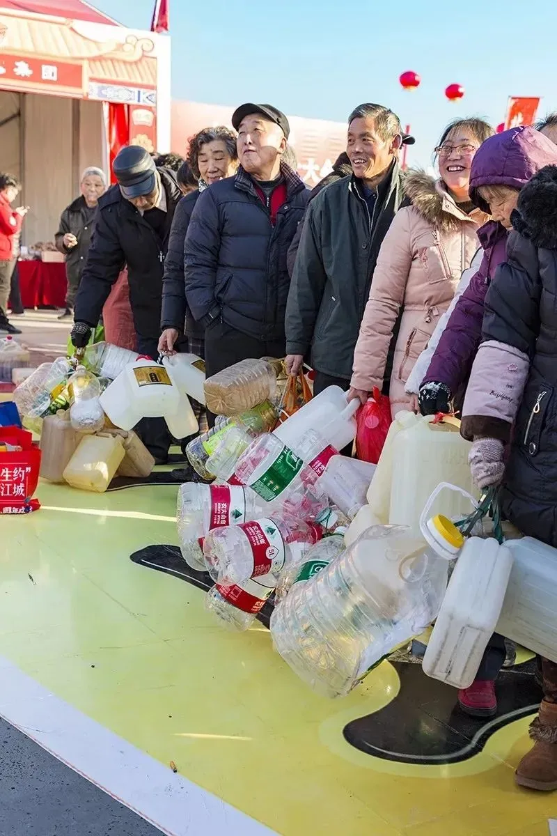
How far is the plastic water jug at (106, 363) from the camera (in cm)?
552.7
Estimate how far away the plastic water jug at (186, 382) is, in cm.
507.8
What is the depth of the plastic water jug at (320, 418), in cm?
361.9
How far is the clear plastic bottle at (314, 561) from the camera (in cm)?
310.0
